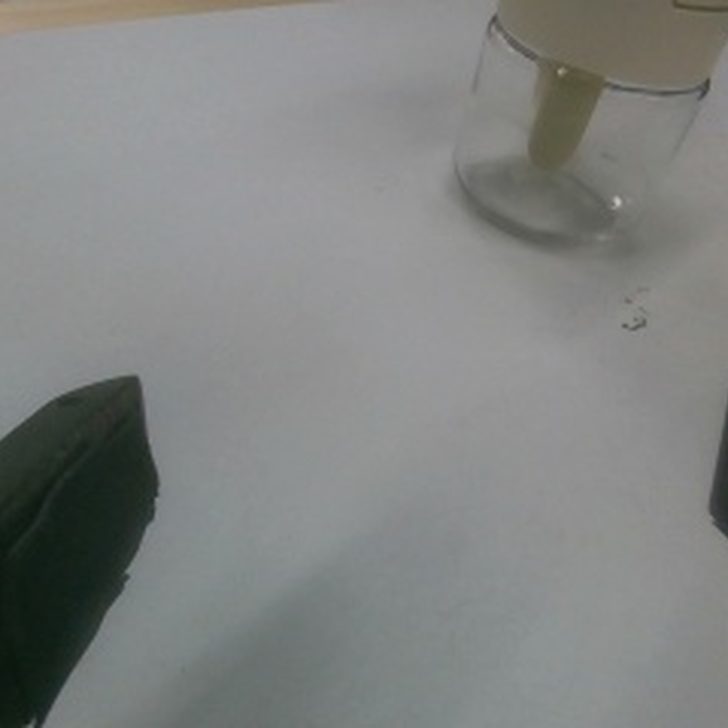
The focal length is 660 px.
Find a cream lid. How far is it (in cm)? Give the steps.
Position in the image: (641, 40)
Opposite edges: (526, 43), (723, 43)
Apparent size = 723 − 526 = 197 px
Actual size ≈ 6.4 cm
Depth = focal length × actual size ÷ apparent size = 660 × 6.4 ÷ 197 = 21.4 cm
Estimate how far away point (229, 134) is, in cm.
29.0
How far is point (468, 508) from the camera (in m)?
0.175
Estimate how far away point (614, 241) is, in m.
0.280
